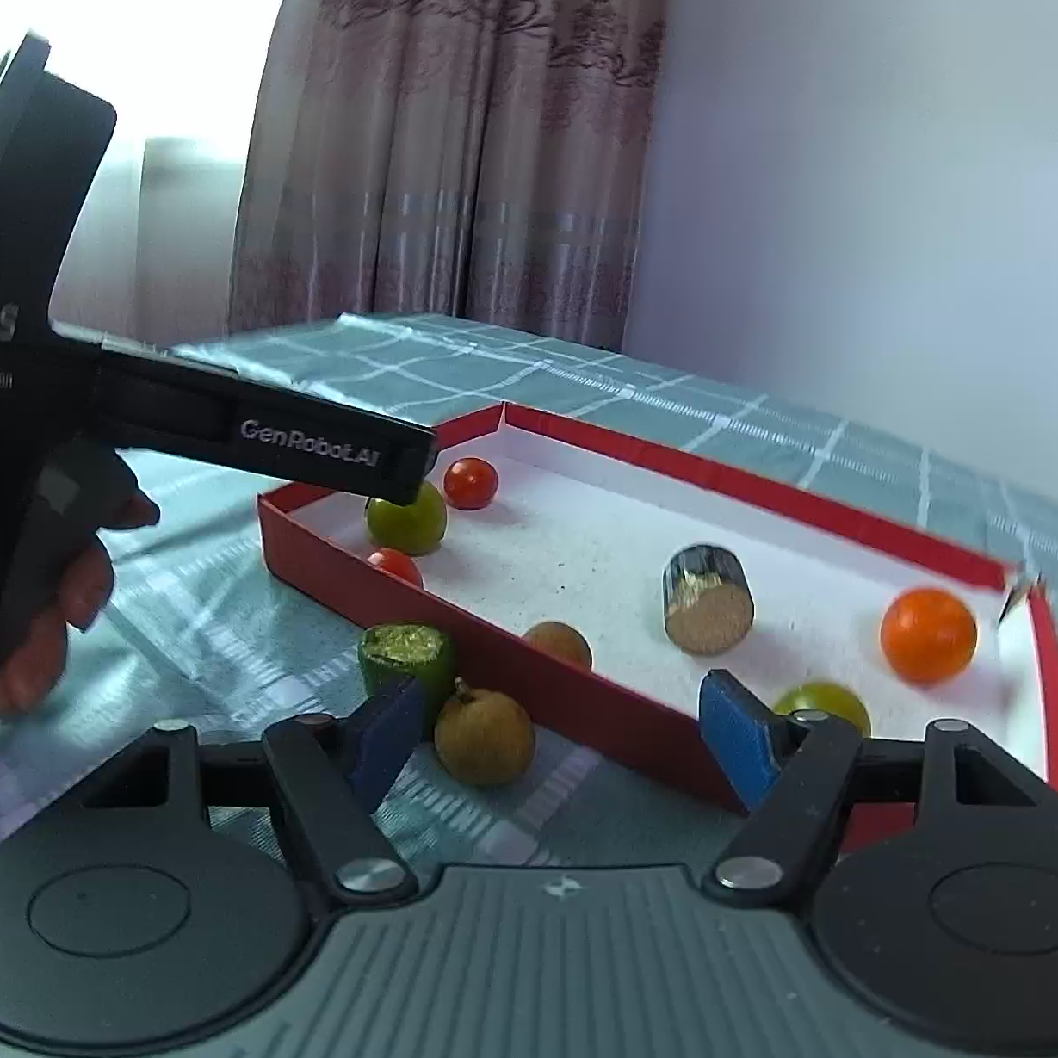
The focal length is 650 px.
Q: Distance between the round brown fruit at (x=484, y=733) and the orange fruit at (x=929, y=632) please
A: 7.1 inches
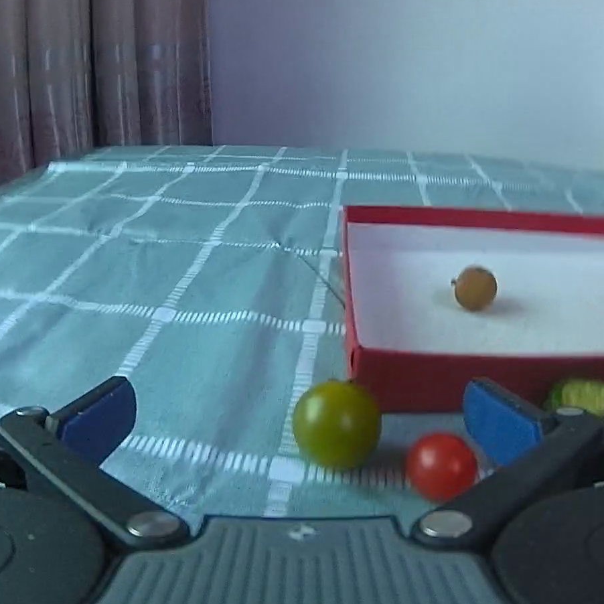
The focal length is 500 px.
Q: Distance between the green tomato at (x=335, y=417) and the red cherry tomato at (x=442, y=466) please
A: 1.7 inches
